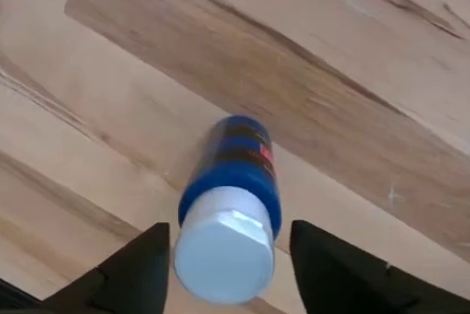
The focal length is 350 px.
Input: How wide does the hand have to open to take the white cap near [223, 251], in cm?
Output: 2.5
Input: i need the depth for the white cap near [223, 251]
Answer in cm.
Output: 9.2
